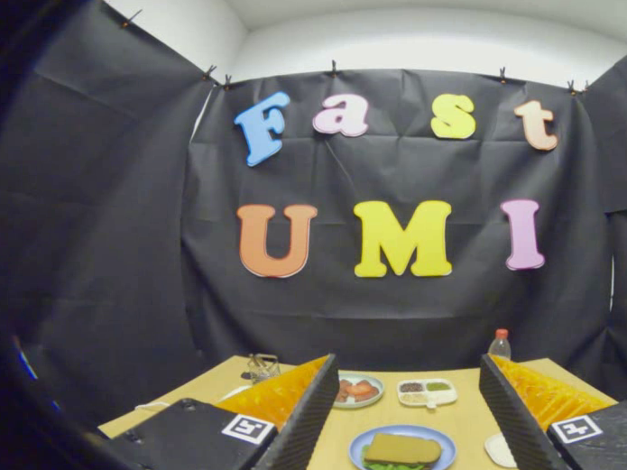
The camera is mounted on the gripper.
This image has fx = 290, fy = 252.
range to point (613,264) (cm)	66.9
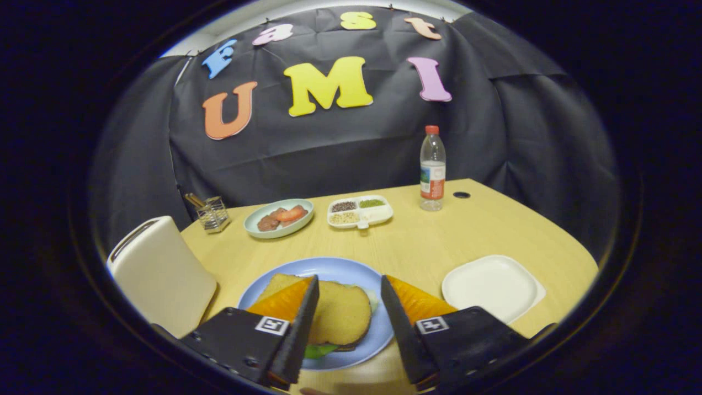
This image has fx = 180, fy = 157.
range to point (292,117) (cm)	63.9
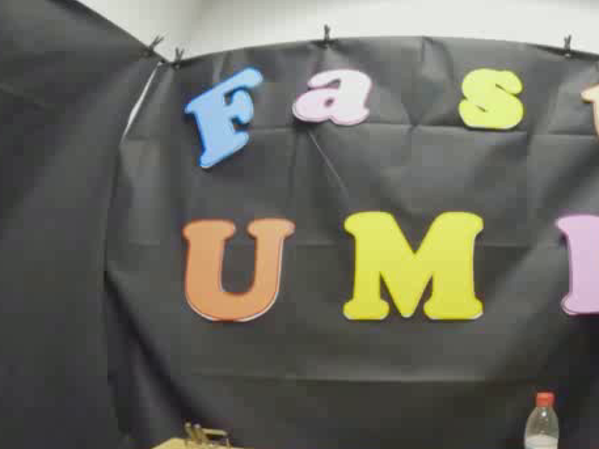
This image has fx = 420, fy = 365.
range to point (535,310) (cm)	90.5
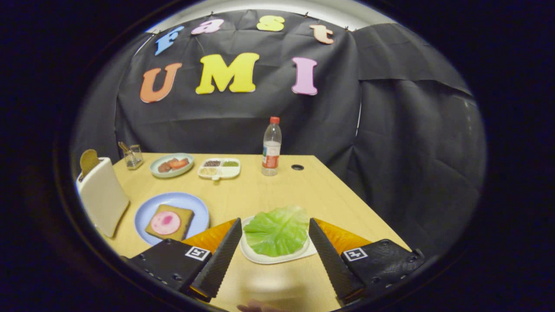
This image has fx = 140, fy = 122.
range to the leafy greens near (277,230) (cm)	24.9
